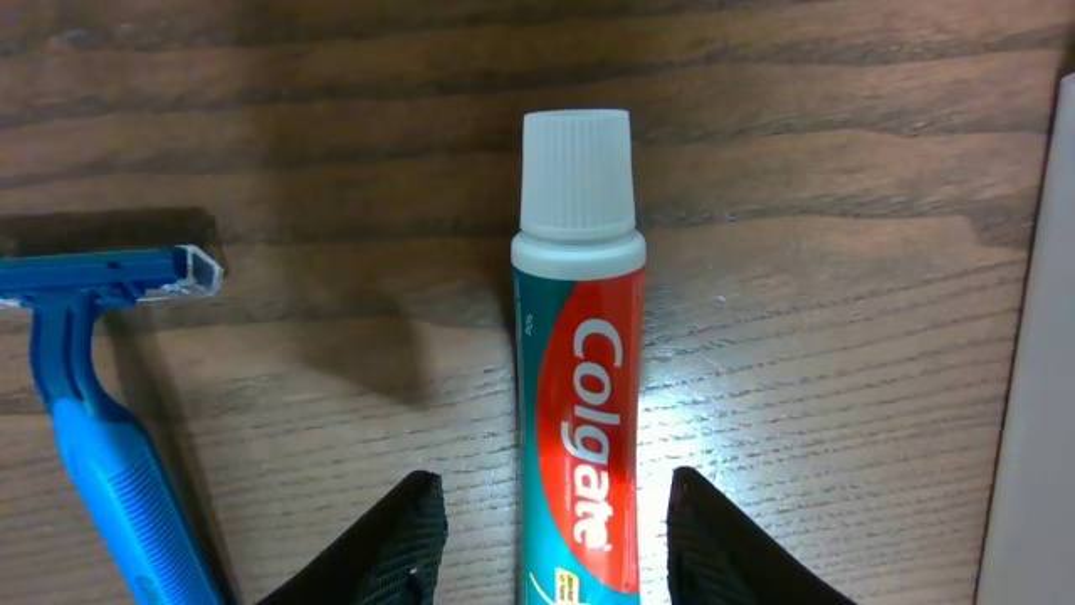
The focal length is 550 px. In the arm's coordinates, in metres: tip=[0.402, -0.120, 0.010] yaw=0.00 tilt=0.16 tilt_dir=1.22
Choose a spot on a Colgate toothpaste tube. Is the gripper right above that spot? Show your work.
Colgate toothpaste tube: pixel (578, 387)
Where the gripper would land: (537, 493)
Offset right in the image ≈ 0.006 m
Offset up in the image ≈ 0.022 m
Image right, in the arm's axes = (cos(yaw), sin(yaw)) = (cos(0.00), sin(0.00)) = (1.000, 0.000)
Image up, in the arm's axes = (-sin(yaw), cos(yaw)) = (0.000, 1.000)
Move = offset right × image right + offset up × image up = 0.006 × (1.000, 0.000) + 0.022 × (0.000, 1.000) = (0.006, 0.022) m
Target = tip + move = (0.402, -0.120) + (0.006, 0.022) = (0.408, -0.098) m
Distance to move = √(0.006² + 0.022²) = 0.023 m
Lined up (within 0.02 m)? 0.023 ≥ 0.02, so no
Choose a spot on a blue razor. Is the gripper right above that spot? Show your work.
Blue razor: pixel (101, 419)
Where the gripper would land: (537, 493)
Offset right in the image ≈ -0.074 m
Offset up in the image ≈ 0.014 m
Image right, in the arm's axes = (cos(yaw), sin(yaw)) = (cos(0.00), sin(0.00)) = (1.000, 0.000)
Image up, in the arm's axes = (-sin(yaw), cos(yaw)) = (0.000, 1.000)
Move = offset right × image right + offset up × image up = -0.074 × (1.000, 0.000) + 0.014 × (0.000, 1.000) = (-0.074, 0.014) m
Target = tip + move = (0.402, -0.120) + (-0.074, 0.014) = (0.328, -0.106) m
Distance to move = √((-0.074)² + 0.014²) = 0.075 m
Lined up (within 0.02 m)? 0.075 ≥ 0.02, so no
